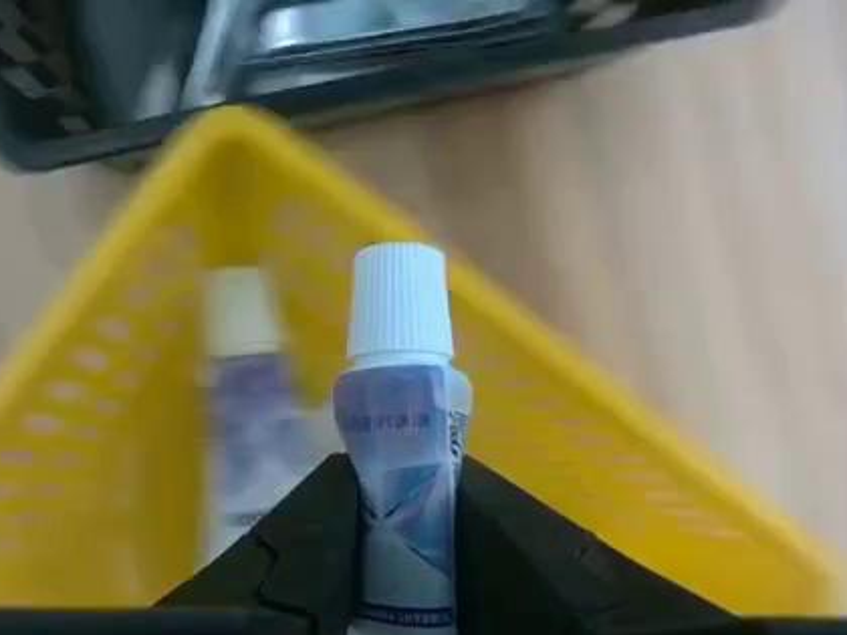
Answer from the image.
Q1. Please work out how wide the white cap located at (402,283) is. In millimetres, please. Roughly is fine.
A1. Close to 14 millimetres.

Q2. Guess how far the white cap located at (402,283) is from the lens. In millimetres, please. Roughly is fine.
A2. It's about 98 millimetres away.

